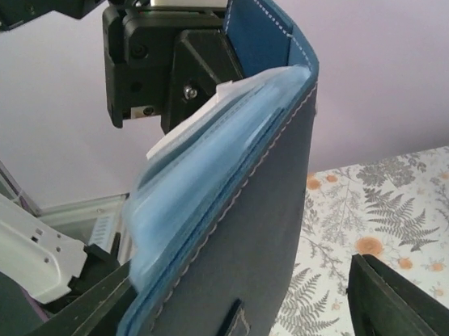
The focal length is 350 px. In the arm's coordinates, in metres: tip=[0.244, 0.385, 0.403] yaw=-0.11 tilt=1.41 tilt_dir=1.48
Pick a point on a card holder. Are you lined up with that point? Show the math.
Card holder: pixel (211, 281)
Where the gripper would land if it went straight down: (256, 274)
Offset right in the image ≈ -0.006 m
Offset up in the image ≈ -0.016 m
Image right, in the arm's axes = (cos(yaw), sin(yaw)) = (cos(-0.11), sin(-0.11)) = (0.994, -0.110)
Image up, in the arm's axes = (-sin(yaw), cos(yaw)) = (0.110, 0.994)
Move = offset right × image right + offset up × image up = -0.006 × (0.994, -0.110) + (-0.016) × (0.110, 0.994) = (-0.008, -0.015) m
Goal = tip + move = (0.244, 0.385) + (-0.008, -0.015) = (0.236, 0.370) m
Distance to move = √((-0.008)² + (-0.015)²) = 0.017 m
Lined up (within 0.02 m)? 0.017 < 0.02, so yes
